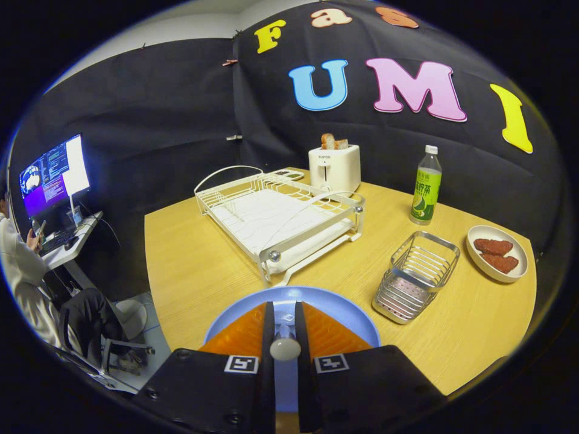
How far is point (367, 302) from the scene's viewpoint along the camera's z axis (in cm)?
23.3

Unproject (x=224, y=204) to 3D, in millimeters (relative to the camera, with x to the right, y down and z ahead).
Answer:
(-192, -45, 557)

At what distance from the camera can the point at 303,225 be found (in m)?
0.423

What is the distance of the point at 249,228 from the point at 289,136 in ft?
2.185

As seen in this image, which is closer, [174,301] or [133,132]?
[174,301]

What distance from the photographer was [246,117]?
0.988 metres

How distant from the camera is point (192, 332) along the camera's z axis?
0.660ft

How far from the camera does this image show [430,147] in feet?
1.048

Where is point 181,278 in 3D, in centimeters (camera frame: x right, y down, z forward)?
(-19.9, 12.8, 30.9)

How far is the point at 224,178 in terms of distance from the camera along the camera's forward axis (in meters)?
1.107

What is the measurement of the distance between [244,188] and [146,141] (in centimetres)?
65.3

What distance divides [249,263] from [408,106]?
714 mm

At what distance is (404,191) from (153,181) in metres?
1.152

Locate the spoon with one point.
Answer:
(285,346)

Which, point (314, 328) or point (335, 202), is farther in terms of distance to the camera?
point (335, 202)

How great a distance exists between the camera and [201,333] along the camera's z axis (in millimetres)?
201

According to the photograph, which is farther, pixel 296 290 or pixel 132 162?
pixel 132 162

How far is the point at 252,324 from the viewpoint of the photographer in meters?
0.103
